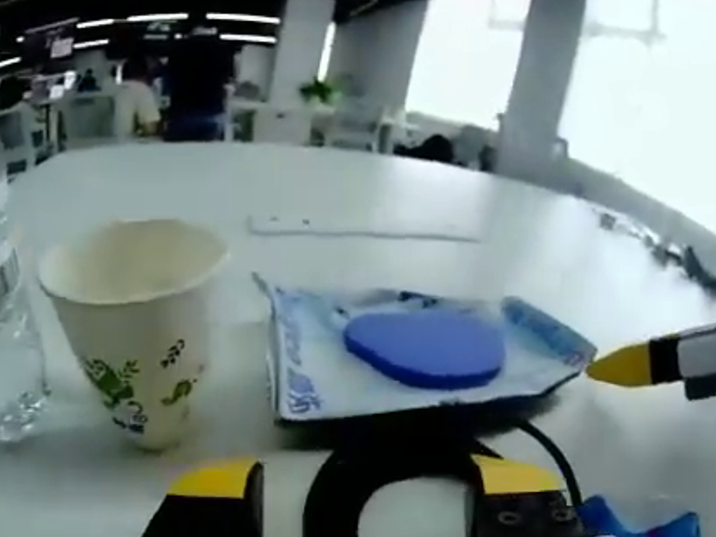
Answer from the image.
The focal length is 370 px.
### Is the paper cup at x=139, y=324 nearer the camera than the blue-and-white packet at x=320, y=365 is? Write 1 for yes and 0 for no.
1

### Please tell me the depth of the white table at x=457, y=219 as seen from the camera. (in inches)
20.9in

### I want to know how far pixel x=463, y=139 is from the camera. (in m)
2.711m

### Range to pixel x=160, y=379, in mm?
111mm

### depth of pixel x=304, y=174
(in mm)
615mm

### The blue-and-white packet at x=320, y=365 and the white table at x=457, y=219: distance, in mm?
399mm

